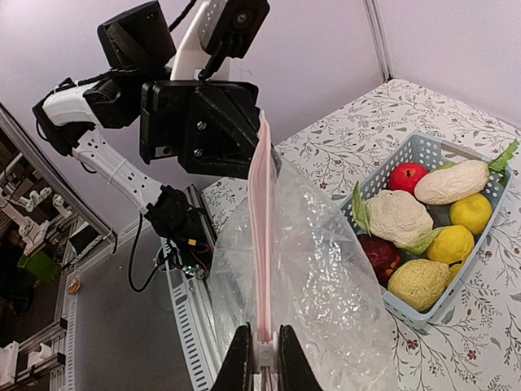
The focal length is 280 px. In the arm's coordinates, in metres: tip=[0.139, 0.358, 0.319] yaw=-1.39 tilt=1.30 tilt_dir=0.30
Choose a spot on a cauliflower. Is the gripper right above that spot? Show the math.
Cauliflower: at (400, 220)
Going straight down, the gripper lands at: (265, 336)
Error right in the image ≈ 0.110 m
Error up in the image ≈ 0.194 m
Image right, in the arm's axes = (cos(yaw), sin(yaw)) = (cos(-1.39), sin(-1.39)) = (0.180, -0.984)
Image up, in the arm's axes = (-sin(yaw), cos(yaw)) = (0.984, 0.180)
Move = error right × image right + error up × image up = 0.110 × (0.180, -0.984) + 0.194 × (0.984, 0.180) = (0.211, -0.073) m
New position = tip + move = (0.139, 0.358) + (0.211, -0.073) = (0.350, 0.285) m
Distance to move = √(0.211² + (-0.073)²) = 0.223 m
Lined up (within 0.02 m)? 0.223 ≥ 0.02, so no
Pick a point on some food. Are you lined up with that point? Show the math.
Food: at (418, 283)
Going straight down, the gripper lands at: (265, 336)
Error right in the image ≈ 0.105 m
Error up in the image ≈ 0.108 m
Image right, in the arm's axes = (cos(yaw), sin(yaw)) = (cos(-1.39), sin(-1.39)) = (0.180, -0.984)
Image up, in the arm's axes = (-sin(yaw), cos(yaw)) = (0.984, 0.180)
Move = error right × image right + error up × image up = 0.105 × (0.180, -0.984) + 0.108 × (0.984, 0.180) = (0.125, -0.084) m
New position = tip + move = (0.139, 0.358) + (0.125, -0.084) = (0.264, 0.274) m
Distance to move = √(0.125² + (-0.084)²) = 0.151 m
Lined up (within 0.02 m)? 0.151 ≥ 0.02, so no
